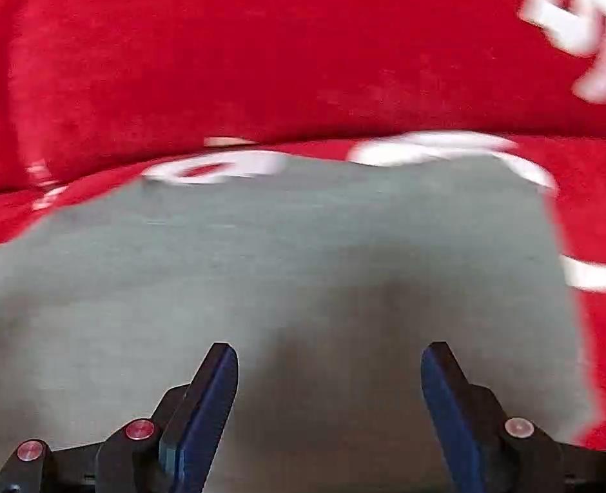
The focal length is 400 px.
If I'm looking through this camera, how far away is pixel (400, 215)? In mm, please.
208

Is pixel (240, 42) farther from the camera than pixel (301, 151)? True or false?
false

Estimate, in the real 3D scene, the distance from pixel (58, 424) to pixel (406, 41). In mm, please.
314

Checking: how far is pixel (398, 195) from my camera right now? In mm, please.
215

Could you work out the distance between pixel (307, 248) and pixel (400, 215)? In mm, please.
53

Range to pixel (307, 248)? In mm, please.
213

